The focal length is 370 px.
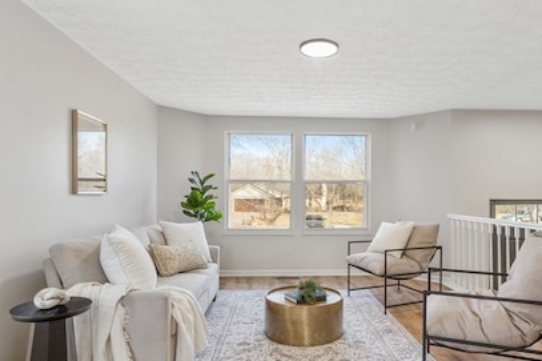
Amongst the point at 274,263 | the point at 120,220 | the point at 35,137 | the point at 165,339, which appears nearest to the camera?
the point at 165,339

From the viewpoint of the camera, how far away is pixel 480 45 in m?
2.72

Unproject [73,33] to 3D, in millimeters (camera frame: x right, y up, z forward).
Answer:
(-1423, 1065, 2903)

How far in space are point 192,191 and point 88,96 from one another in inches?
74.1

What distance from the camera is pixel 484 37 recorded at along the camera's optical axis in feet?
8.49

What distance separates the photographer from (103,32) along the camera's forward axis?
9.27 ft

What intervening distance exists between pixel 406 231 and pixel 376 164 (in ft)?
5.45

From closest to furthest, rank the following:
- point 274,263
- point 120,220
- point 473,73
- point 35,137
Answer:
1. point 35,137
2. point 473,73
3. point 120,220
4. point 274,263

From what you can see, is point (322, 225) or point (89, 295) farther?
point (322, 225)

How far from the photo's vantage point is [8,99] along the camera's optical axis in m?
2.37

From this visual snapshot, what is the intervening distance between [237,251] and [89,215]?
2.45m

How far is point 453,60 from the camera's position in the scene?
303 cm

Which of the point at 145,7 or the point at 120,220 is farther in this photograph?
the point at 120,220

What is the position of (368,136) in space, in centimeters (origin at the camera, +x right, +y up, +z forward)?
(149, 65, 548)

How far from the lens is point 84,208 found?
3.21 meters

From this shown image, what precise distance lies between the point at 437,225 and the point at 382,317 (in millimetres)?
1231

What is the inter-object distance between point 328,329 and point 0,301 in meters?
2.14

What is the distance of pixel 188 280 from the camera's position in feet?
10.3

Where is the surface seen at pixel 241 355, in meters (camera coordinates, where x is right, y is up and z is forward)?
(-0.21, -1.30, 2.72)

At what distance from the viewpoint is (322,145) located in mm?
5499

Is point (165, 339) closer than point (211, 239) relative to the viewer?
Yes

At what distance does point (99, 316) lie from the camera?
209cm

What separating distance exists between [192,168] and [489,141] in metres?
4.07
